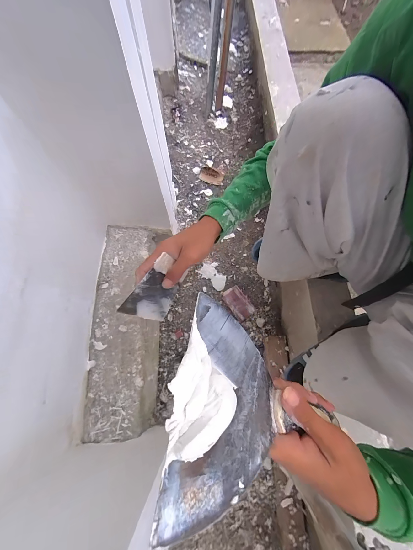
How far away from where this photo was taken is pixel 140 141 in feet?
1.479

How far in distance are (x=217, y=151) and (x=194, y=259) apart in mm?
889

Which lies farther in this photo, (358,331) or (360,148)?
(358,331)

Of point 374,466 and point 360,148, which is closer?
point 360,148

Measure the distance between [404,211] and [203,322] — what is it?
0.253 m

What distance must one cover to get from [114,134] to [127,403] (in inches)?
23.55

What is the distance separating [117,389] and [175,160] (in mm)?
913

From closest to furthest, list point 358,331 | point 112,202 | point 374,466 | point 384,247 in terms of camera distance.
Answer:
point 374,466
point 384,247
point 358,331
point 112,202

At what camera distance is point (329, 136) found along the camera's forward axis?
0.615 ft

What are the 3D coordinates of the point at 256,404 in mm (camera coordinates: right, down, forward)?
(42, 110, 182)

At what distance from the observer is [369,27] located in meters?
0.193

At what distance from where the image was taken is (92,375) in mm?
544

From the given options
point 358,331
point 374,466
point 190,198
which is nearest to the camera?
point 374,466

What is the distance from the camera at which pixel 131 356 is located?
0.564 meters

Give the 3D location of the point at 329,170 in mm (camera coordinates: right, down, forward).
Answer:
(118, -100, 205)

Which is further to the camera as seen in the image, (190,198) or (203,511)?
(190,198)

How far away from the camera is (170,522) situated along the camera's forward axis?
11.5cm

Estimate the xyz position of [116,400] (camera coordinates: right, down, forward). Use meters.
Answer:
(-0.223, 0.313, 0.533)

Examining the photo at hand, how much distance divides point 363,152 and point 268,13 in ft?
4.623

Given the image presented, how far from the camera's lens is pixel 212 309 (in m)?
0.192

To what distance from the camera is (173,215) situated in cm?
72.7

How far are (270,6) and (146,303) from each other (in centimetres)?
157.5

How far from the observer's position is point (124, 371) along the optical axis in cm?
55.1
